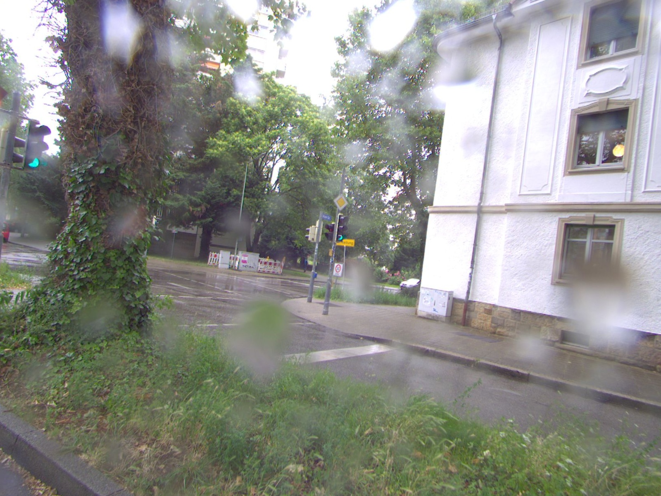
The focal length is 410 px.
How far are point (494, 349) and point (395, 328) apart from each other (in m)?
2.71

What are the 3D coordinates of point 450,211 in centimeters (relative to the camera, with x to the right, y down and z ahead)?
(420, -122, 1434)

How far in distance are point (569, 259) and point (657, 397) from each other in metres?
5.36

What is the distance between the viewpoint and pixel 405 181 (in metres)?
24.9

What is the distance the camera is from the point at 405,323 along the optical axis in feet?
41.5

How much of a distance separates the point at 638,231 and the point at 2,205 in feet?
44.5

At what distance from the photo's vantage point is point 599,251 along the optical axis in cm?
1122

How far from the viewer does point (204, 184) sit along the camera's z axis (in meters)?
32.8

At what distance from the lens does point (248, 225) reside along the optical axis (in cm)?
3905

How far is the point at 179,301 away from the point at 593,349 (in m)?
11.1

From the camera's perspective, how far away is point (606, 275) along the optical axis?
11028 mm

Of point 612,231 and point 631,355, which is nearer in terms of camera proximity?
point 631,355

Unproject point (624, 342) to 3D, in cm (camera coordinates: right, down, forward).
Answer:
(725, 225, 999)

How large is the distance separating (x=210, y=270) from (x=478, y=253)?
69.1 ft

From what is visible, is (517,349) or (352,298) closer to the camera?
(517,349)

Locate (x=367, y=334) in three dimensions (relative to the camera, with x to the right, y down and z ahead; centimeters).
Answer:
(94, 212, 1032)

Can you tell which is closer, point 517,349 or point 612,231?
point 517,349

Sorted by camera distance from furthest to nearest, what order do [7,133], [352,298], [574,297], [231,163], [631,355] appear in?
[231,163] → [352,298] → [574,297] → [631,355] → [7,133]

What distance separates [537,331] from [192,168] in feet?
96.9

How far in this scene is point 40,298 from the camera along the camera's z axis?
839 centimetres

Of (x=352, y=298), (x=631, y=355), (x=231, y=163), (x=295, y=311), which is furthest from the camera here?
(x=231, y=163)

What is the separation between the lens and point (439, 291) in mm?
13844

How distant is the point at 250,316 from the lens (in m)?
10.6
